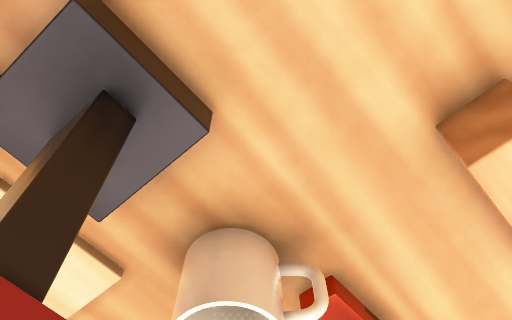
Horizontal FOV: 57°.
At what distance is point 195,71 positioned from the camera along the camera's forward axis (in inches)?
13.47

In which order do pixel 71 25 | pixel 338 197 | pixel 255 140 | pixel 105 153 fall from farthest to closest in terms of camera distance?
pixel 338 197
pixel 255 140
pixel 71 25
pixel 105 153

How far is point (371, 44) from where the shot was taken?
1.093 feet

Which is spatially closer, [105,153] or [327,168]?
[105,153]

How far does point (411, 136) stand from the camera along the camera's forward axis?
36.9 centimetres

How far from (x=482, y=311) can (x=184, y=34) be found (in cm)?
38.6

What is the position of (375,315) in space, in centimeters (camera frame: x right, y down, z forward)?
(11.8, 15.4, 46.6)

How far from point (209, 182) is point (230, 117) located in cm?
6.1

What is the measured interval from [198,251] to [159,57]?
0.161 meters

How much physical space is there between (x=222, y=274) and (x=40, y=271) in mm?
186

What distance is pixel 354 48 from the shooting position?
0.335m

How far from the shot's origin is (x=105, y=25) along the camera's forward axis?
0.296m

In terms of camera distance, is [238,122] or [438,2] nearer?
[438,2]

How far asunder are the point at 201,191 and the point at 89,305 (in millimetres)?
175

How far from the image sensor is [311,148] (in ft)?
1.226

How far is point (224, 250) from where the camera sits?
0.380 meters

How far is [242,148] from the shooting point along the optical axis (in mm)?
373

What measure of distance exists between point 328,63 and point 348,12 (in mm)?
38

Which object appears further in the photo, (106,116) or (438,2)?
(438,2)

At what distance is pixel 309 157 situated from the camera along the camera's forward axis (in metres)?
0.378

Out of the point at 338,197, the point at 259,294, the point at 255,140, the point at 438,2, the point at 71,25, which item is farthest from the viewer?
the point at 338,197

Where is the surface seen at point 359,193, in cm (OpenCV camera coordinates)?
(8.7, 2.8, 39.5)

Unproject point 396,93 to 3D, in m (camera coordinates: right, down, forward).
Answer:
(0.105, -0.050, 0.351)
